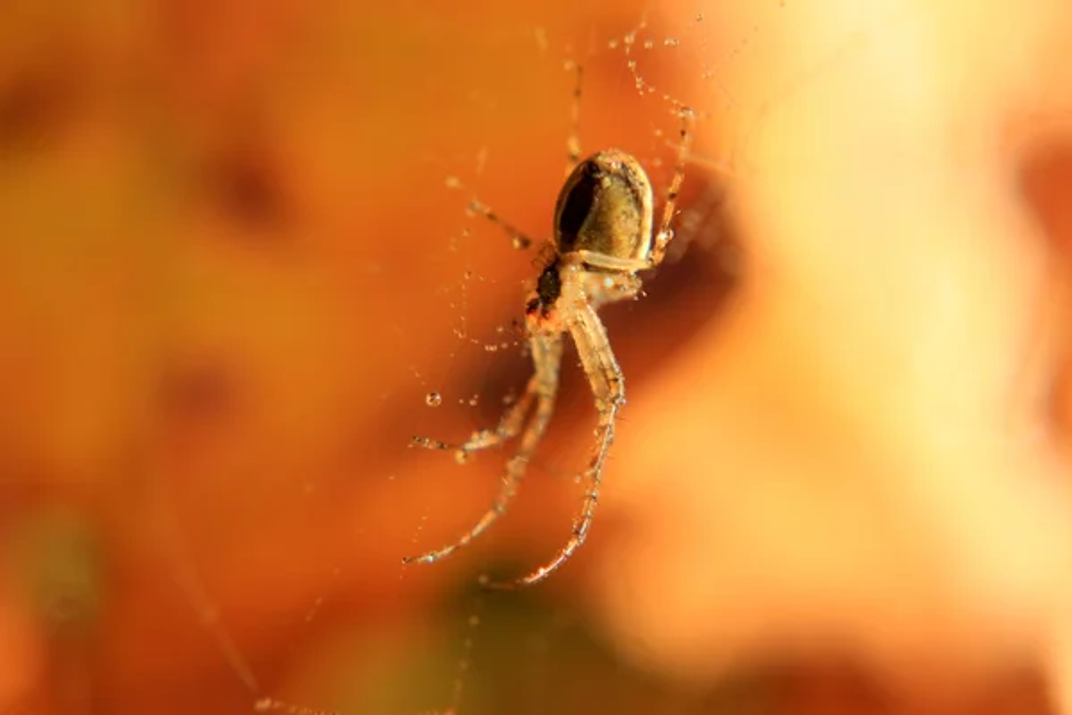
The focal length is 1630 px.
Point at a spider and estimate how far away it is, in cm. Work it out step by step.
Location: (570, 308)
Edges: (492, 587), (681, 108)
Size in pixels = √((681 − 492)² + (587 − 108)²) = 515 px
True size ≈ 1.8 cm
Distance from the camera = focal length × true size ÷ size in pixels = 1630 × 1.8 ÷ 515 = 5.7 cm
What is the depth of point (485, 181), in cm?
7.0
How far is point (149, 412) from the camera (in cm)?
7.3
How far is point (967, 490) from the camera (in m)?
0.075
